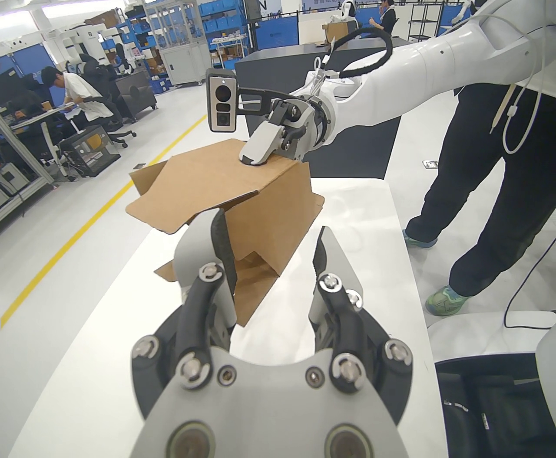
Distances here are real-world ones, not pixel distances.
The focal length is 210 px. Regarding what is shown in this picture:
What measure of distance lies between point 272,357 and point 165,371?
289mm

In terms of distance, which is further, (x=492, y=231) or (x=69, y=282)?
(x=69, y=282)

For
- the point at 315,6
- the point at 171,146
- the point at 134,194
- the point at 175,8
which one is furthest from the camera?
the point at 315,6

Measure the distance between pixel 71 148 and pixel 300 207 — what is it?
299.8cm

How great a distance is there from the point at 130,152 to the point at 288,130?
3197mm

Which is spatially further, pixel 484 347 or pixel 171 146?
pixel 171 146

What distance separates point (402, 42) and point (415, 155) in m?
1.26

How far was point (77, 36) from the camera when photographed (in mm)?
2682

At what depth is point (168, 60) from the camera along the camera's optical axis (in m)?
4.48

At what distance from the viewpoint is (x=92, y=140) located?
2294 mm

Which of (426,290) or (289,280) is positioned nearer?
(289,280)

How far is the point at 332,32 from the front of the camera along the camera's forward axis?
0.90 m

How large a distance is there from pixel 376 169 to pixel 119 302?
3.959ft

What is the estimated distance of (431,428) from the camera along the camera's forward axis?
0.728ft

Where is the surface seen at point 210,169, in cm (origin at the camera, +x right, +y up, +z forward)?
(-4.8, 5.0, 16.6)

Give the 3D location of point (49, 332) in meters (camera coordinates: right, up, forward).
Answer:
(-1.263, -0.572, 1.075)

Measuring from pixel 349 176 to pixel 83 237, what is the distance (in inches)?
79.43

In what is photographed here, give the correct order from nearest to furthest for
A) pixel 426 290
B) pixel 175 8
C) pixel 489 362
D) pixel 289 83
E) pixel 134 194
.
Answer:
pixel 489 362
pixel 289 83
pixel 426 290
pixel 134 194
pixel 175 8

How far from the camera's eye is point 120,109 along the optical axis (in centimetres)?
324.4

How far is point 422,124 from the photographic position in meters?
2.15

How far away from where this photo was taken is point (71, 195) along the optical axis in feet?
6.83

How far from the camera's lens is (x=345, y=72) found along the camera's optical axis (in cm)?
21.2

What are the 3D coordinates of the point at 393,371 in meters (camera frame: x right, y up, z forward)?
(0.039, -0.044, 0.063)
